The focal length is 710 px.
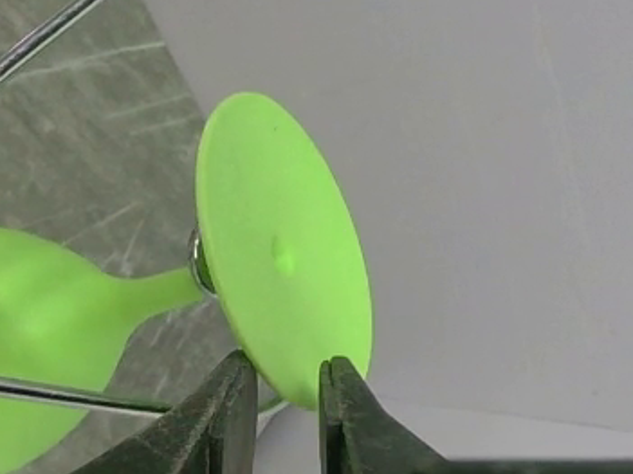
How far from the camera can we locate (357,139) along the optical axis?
54.4 cm

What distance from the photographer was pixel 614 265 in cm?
48.5

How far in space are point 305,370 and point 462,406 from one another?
1.706ft

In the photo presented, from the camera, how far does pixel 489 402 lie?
0.619 metres

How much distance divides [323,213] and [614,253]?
0.355 m

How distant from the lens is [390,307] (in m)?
0.626

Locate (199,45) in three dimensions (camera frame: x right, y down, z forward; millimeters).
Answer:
(-92, -150, 568)

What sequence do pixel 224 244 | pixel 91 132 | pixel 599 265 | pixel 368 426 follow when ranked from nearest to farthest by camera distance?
pixel 368 426 < pixel 224 244 < pixel 599 265 < pixel 91 132

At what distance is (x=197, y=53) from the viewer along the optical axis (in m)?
0.572

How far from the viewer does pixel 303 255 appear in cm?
17.3

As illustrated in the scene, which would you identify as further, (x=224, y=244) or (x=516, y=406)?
(x=516, y=406)

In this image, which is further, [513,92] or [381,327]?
[381,327]

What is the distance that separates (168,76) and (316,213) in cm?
43.4

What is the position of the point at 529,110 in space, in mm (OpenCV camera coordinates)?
(135, -80, 456)

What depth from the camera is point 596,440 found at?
55.7cm

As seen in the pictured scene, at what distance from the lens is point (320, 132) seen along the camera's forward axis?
55.9cm

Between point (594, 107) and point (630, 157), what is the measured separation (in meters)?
0.039

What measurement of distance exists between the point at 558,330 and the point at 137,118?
0.364 meters

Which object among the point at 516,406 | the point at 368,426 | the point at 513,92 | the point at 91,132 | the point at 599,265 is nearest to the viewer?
the point at 368,426

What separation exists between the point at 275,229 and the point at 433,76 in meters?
0.343

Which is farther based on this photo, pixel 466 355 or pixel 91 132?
pixel 466 355

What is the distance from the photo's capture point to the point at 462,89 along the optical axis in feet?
1.552

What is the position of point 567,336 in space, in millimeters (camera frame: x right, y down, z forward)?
(192, 76, 538)
